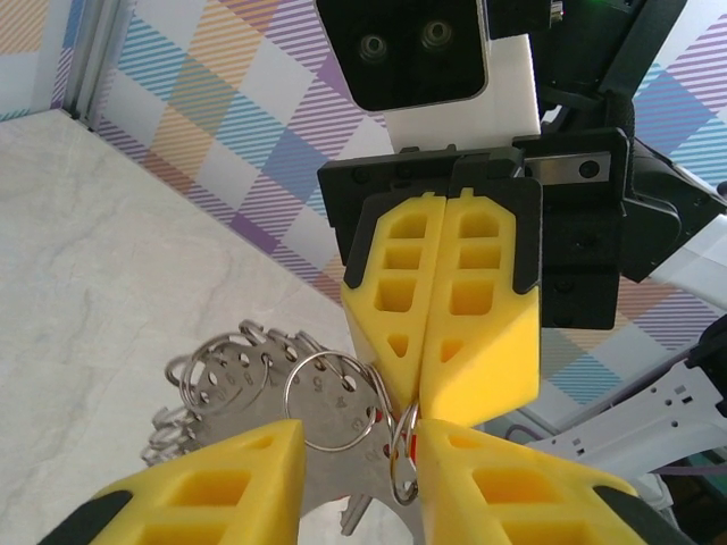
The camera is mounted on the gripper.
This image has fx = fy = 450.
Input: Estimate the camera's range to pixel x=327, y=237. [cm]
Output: 74.8cm
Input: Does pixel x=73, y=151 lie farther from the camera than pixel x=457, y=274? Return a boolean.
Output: true
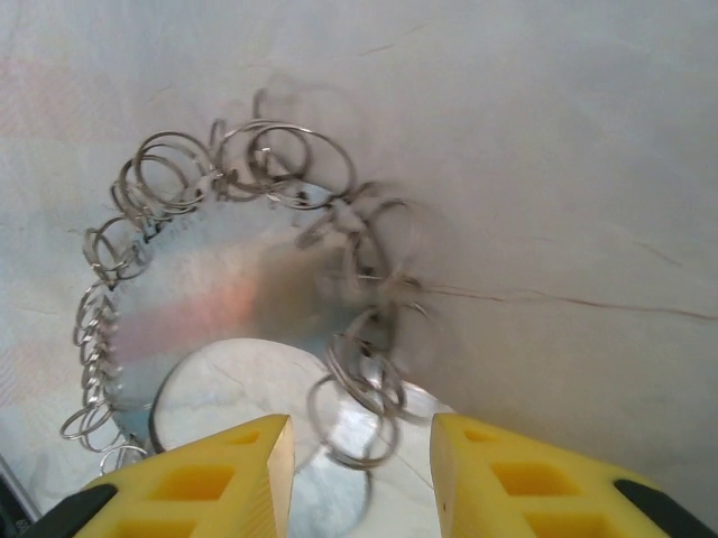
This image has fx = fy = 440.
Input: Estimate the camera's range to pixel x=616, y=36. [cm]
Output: 7.0cm
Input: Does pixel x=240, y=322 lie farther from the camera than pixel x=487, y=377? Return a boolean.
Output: true
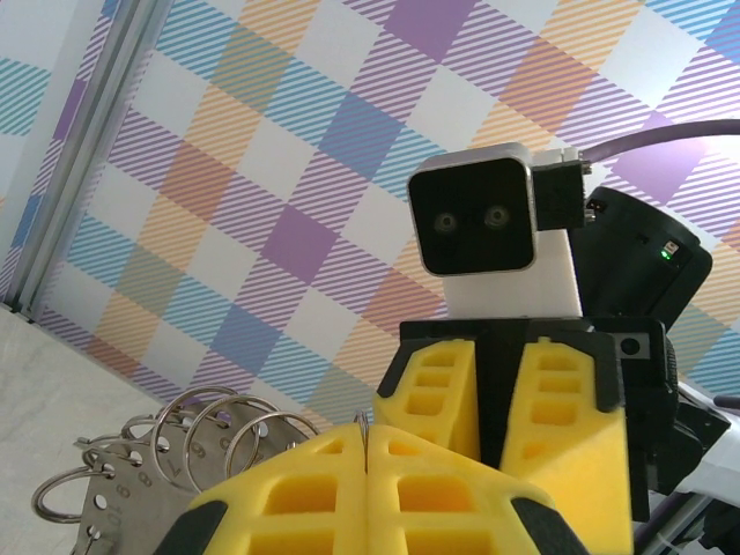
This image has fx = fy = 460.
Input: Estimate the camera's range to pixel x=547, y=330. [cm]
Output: 15.0cm
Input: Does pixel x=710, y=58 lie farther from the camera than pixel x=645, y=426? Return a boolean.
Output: true
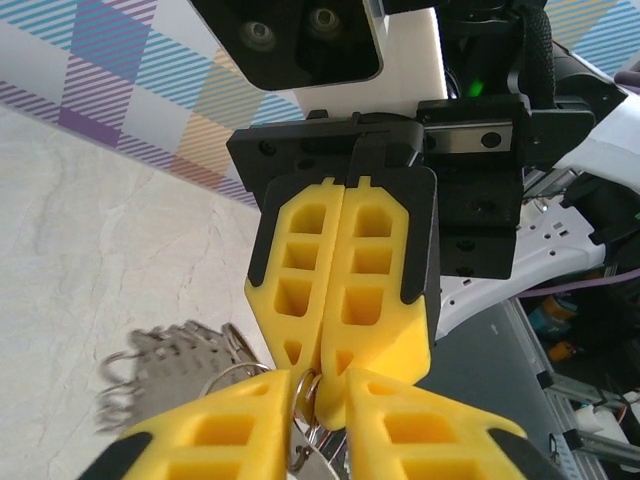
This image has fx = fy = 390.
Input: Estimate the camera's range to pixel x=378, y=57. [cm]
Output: 10.0cm
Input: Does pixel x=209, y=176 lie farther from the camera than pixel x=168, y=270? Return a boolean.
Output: true
